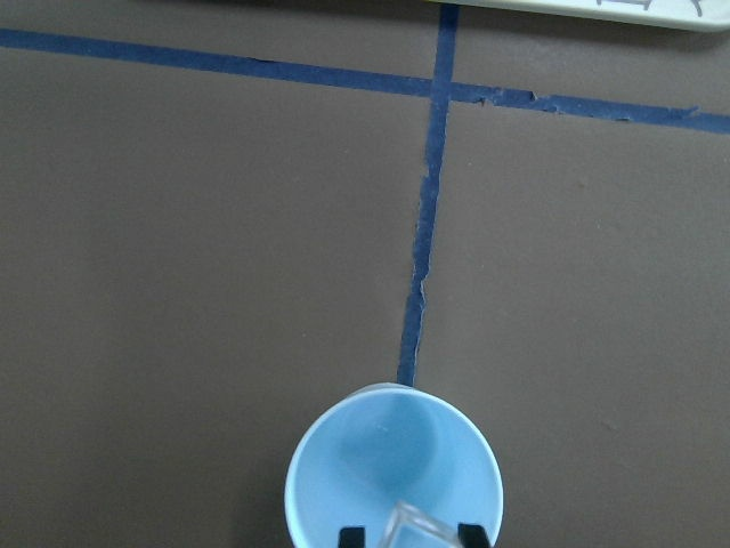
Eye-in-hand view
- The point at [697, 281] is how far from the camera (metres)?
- 0.271 metres
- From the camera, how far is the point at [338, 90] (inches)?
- 10.9 inches
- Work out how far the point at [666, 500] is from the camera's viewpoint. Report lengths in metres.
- 0.265 metres
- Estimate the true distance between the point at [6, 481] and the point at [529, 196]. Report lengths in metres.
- 0.304 metres
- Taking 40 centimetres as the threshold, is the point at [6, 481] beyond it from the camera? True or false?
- False
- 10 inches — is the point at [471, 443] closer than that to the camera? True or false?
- True
